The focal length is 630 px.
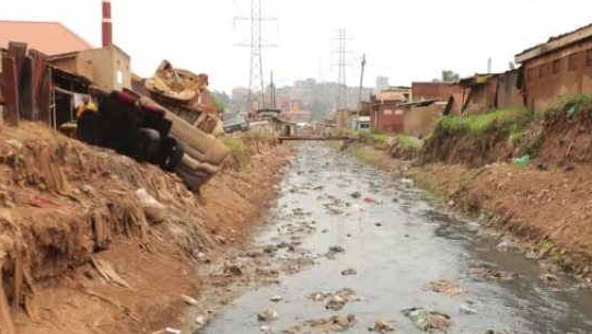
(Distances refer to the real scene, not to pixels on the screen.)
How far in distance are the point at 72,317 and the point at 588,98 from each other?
16.2 m

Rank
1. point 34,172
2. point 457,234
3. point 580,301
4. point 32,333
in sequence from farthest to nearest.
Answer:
point 457,234 → point 580,301 → point 34,172 → point 32,333

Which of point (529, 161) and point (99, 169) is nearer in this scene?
point (99, 169)

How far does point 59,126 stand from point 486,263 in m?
9.79

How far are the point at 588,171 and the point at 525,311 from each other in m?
7.70

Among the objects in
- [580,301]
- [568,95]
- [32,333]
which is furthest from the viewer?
[568,95]

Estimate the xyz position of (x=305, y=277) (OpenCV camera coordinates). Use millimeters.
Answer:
(191, 2114, 12075)

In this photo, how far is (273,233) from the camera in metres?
16.8

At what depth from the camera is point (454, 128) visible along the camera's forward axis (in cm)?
3003

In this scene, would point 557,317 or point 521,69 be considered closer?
point 557,317

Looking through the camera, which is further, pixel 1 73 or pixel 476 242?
pixel 476 242

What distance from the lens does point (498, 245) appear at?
14.9 m

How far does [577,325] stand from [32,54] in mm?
9934

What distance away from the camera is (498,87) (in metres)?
30.2

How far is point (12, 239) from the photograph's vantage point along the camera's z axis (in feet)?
21.6

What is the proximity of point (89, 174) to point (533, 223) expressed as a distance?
10162 millimetres

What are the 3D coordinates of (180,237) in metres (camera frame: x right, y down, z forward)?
(-2.23, 1.35, 12.31)

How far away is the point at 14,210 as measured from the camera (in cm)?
729

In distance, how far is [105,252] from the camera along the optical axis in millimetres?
9603

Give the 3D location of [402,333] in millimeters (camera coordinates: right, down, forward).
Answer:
(1507, 2361, 8898)

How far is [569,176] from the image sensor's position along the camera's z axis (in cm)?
1649

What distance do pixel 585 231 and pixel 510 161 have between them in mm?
10081

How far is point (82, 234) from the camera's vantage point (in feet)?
27.8
